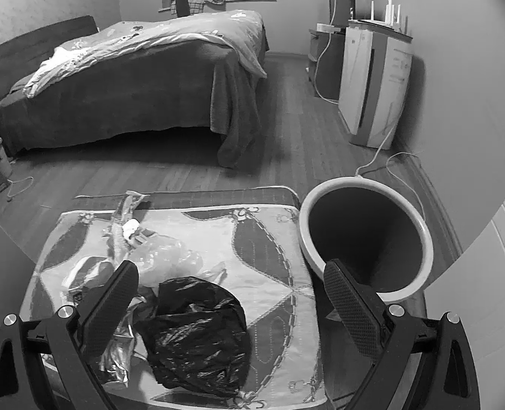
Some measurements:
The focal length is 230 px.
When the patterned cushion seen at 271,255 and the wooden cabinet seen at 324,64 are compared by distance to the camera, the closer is the patterned cushion.
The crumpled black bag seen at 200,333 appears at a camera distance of 217 mm.
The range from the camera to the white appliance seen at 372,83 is 793 mm.
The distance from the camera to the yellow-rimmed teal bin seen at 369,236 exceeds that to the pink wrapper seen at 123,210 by 92 mm.
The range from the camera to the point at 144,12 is 2169 mm.
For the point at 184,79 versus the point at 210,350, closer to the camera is the point at 210,350.
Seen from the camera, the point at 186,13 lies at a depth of 2181 mm.
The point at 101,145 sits 1038 mm from the camera.
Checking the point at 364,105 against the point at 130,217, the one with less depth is the point at 130,217.
